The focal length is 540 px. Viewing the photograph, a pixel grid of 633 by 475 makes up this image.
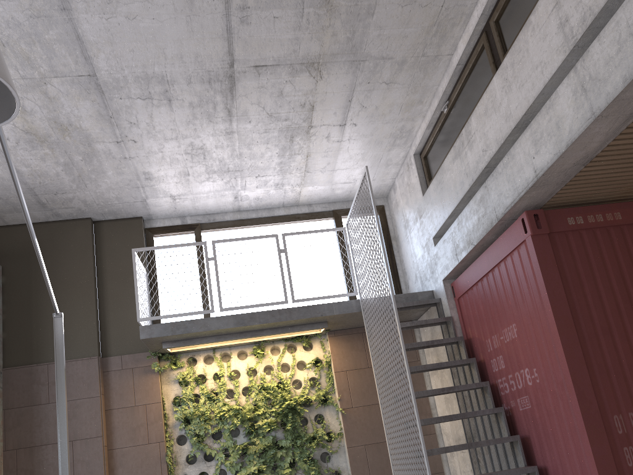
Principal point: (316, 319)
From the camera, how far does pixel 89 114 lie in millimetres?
5528

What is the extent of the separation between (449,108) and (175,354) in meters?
4.60

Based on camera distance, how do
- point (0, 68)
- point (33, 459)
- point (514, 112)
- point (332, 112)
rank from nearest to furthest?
point (0, 68), point (514, 112), point (332, 112), point (33, 459)

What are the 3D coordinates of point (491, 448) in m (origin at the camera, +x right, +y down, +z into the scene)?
(1.88, 1.38, 5.82)

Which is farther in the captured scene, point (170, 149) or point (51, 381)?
point (51, 381)

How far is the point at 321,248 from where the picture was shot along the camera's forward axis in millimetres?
8034

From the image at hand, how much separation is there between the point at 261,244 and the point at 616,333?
16.1ft

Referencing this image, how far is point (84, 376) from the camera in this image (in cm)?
690

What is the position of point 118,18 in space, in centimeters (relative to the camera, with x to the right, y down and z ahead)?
(-163, -248, 447)

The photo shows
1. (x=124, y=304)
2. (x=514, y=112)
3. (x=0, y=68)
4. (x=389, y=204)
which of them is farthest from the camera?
(x=389, y=204)

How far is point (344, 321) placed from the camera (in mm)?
7112

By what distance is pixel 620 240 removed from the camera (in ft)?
15.8

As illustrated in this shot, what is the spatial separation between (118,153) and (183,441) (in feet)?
12.2

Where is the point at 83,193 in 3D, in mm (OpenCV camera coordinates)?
(-2973, -1604, 6906)

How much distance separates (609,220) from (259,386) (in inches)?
180

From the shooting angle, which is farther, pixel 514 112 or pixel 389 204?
pixel 389 204

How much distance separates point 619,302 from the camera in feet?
15.3

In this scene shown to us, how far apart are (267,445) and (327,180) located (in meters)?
3.70

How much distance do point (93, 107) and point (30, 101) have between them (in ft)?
1.84

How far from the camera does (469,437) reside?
20.9 feet

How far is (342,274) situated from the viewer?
26.1 ft

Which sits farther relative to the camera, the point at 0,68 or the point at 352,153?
the point at 352,153

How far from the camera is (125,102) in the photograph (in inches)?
214
